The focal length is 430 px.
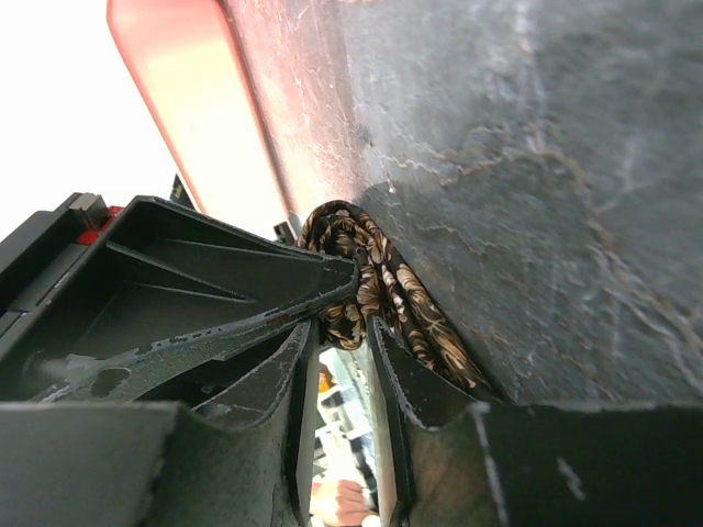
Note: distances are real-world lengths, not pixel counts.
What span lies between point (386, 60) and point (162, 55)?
0.29 meters

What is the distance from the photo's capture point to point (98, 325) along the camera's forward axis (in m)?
0.13

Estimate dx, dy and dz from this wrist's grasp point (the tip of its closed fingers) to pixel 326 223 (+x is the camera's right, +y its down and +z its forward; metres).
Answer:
(-0.006, -0.036, 0.011)

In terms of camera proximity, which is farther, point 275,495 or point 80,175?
point 80,175

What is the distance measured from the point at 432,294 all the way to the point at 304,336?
0.122ft

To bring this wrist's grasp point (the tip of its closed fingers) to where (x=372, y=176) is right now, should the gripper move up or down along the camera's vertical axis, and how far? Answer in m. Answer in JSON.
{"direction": "up", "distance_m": 0.047}

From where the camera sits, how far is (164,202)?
0.15 meters

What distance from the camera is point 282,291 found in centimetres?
13.7

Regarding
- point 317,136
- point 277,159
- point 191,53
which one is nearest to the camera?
point 317,136

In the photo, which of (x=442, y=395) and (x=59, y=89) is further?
(x=59, y=89)

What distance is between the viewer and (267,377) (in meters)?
0.09

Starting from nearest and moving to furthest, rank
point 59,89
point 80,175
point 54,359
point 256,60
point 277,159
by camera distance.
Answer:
1. point 54,359
2. point 256,60
3. point 277,159
4. point 59,89
5. point 80,175

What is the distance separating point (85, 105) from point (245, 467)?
2.392ft

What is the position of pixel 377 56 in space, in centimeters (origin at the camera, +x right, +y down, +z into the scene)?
(0.6, -4.5, 9.3)

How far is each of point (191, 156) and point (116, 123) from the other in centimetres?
37.3

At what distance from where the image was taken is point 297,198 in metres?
0.35

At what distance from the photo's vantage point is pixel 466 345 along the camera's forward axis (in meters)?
0.11

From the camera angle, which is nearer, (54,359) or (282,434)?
(282,434)

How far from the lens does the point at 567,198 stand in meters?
0.05

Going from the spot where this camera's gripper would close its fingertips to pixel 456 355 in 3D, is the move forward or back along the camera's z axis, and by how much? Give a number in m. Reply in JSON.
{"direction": "back", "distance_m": 0.043}

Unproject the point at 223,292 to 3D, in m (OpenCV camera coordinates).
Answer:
(-0.039, 0.009, 0.134)

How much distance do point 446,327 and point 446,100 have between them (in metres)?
0.06

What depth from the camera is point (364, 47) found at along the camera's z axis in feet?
0.32

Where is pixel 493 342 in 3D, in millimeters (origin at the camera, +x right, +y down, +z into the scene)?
(31, 17, 92)

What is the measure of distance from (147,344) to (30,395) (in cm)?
2.9

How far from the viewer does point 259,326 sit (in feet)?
0.42

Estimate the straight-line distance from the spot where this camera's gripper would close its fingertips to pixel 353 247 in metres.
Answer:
0.03
